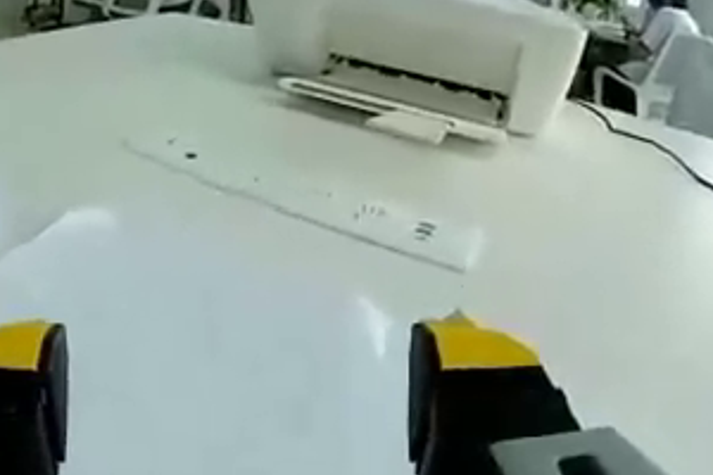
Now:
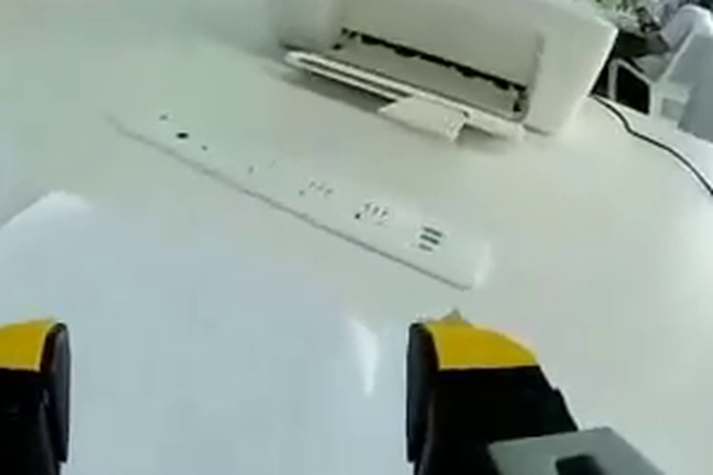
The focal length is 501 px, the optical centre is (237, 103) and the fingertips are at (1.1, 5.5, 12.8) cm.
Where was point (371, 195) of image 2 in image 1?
[367, 197]
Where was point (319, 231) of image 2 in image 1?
[321, 229]
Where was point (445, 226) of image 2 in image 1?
[437, 220]
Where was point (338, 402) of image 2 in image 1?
[345, 389]
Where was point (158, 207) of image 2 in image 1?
[171, 217]
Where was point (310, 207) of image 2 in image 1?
[310, 210]
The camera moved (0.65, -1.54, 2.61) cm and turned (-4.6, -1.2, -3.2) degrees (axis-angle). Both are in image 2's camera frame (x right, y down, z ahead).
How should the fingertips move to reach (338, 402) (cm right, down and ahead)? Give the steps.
Match in image 1: (345, 389)
Lens distortion: too large to triangulate
Depth ≈ 18.0 cm
Right of the camera ≈ 4.3 cm
Down from the camera ≈ 12.6 cm
From the fingertips = (right, down, depth) - fingertips = (4.3, 12.6, 18.0) - (1.1, 5.5, 12.8) = (3.2, 7.1, 5.2) cm
Would closing now pinch that exact spot? no
